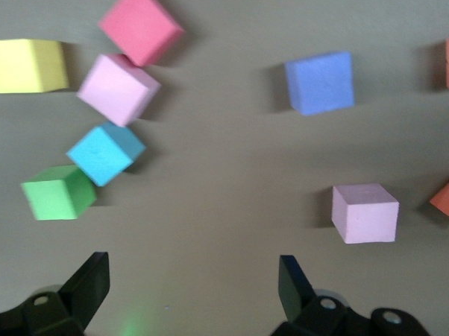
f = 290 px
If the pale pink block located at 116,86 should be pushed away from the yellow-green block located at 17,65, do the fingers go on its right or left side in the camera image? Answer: Left
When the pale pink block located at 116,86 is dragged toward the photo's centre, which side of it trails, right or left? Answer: Left
